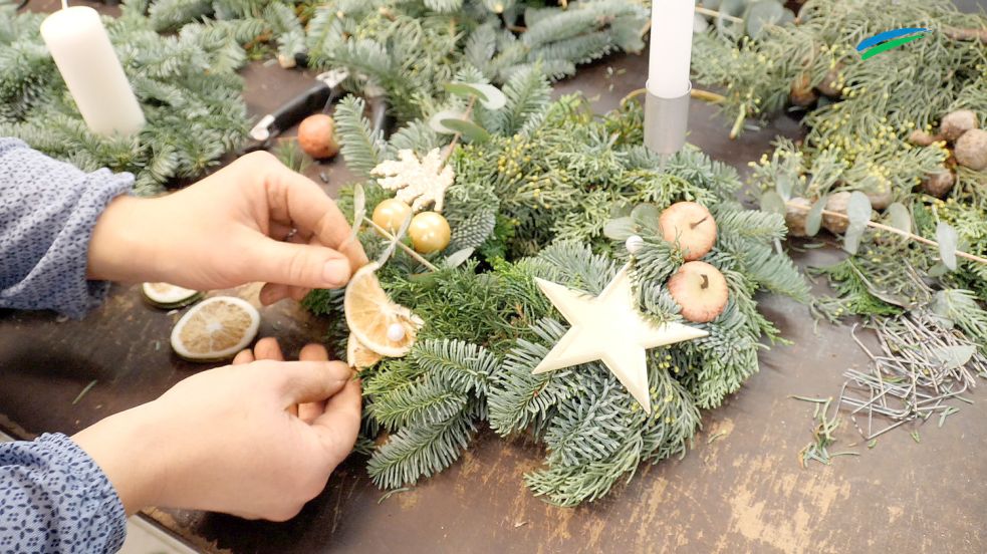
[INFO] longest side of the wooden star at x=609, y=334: 12.0 cm.
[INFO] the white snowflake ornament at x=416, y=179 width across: 6.0 cm.
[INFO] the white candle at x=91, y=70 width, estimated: 4.9 cm.
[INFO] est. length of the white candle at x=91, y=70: 12.1 cm.
